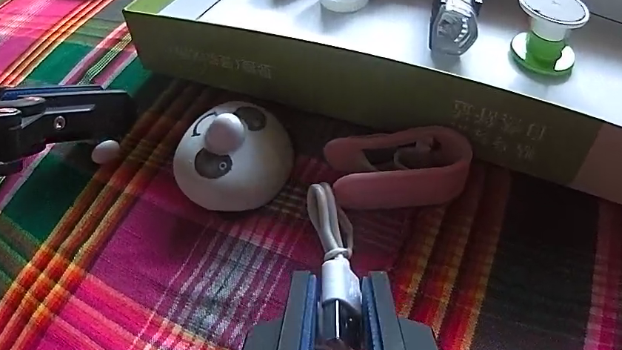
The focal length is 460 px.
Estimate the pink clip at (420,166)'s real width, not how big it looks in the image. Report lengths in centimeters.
A grasp on the pink clip at (420,166) requires a jaw opening of about 2.7cm.
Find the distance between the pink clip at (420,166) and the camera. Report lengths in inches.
The pink clip at (420,166) is at a depth of 6.3in.
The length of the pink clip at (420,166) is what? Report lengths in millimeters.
Along its longest axis, the pink clip at (420,166) measures 44mm.
